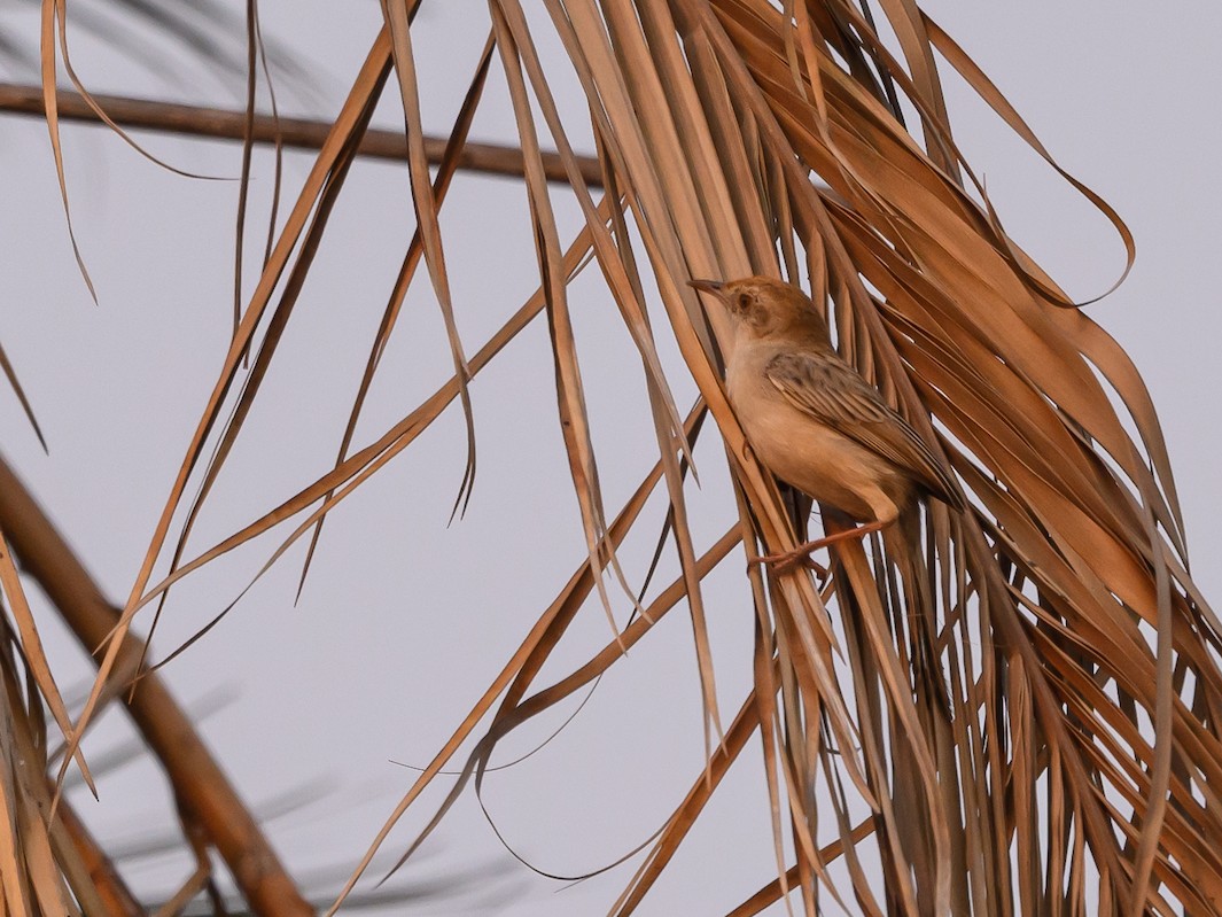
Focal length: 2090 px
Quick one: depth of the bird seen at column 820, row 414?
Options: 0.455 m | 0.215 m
0.455 m
